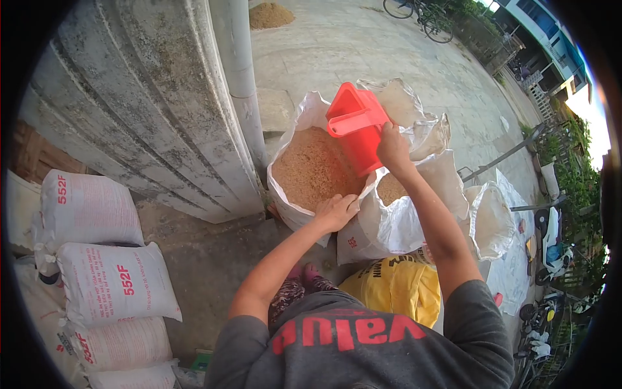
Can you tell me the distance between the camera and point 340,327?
0.771 ft

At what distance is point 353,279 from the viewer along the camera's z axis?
118.0 cm

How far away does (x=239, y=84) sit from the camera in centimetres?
32.9

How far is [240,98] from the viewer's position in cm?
36.8

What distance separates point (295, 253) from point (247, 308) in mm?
144

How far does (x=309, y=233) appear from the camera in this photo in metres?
0.402

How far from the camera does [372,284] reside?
3.222ft

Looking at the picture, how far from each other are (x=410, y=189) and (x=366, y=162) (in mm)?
311

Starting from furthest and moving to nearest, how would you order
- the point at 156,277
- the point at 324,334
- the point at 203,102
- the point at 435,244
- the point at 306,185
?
the point at 156,277 > the point at 306,185 > the point at 435,244 > the point at 203,102 > the point at 324,334

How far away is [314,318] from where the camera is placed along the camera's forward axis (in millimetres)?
259

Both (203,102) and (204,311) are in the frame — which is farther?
(204,311)

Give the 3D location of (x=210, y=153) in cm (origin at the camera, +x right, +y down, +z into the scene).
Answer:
(-23.4, -10.5, 40.8)

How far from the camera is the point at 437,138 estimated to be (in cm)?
74.2

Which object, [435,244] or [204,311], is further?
[204,311]

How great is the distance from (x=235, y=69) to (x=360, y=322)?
0.467 m

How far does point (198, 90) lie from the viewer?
0.748 ft

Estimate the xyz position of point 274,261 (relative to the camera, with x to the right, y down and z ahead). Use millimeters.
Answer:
(-71, 117, 360)

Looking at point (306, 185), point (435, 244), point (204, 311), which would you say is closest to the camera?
point (435, 244)

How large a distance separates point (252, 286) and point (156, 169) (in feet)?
1.144

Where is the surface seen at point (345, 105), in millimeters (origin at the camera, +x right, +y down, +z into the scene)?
(92, -262, 507)

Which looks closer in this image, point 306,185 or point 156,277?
point 306,185

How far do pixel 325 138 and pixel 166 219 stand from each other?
120.7 centimetres

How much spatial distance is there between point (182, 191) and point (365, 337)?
0.620 meters
